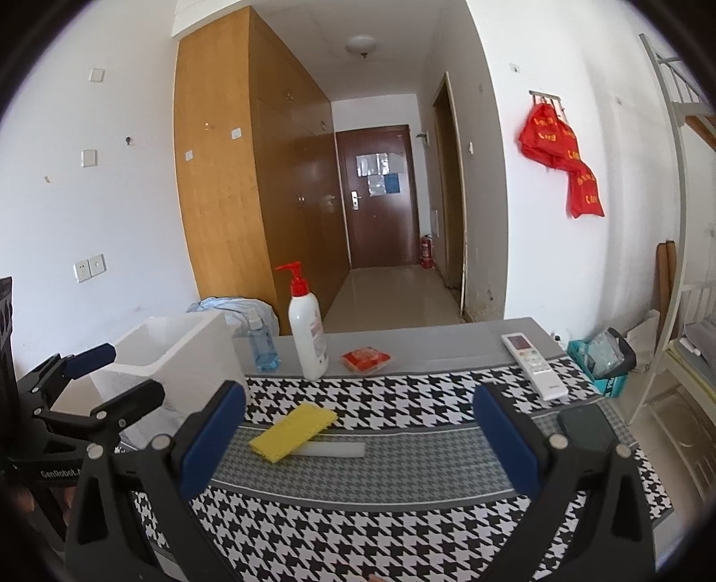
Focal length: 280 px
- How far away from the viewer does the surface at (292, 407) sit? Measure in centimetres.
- Around 39.0 cm.
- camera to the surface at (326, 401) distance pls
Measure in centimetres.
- Around 39.7 cm.
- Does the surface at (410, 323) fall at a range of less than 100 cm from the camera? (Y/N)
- N.
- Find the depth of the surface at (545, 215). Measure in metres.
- Around 1.073 m.
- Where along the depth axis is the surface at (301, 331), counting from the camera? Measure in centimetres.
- Around 41.7 cm.
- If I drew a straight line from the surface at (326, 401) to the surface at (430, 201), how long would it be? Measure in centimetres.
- Around 341.0 cm.
